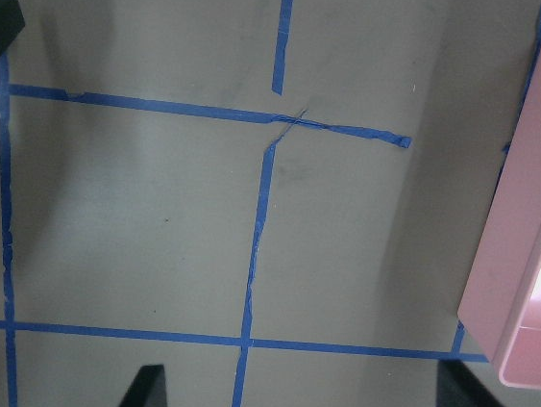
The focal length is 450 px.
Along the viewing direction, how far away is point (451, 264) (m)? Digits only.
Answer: 0.478
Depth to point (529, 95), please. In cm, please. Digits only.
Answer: 42.9
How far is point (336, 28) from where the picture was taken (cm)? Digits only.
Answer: 40.7
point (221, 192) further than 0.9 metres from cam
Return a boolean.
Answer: false
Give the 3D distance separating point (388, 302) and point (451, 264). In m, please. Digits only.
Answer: 0.078
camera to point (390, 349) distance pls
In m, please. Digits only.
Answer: 0.501
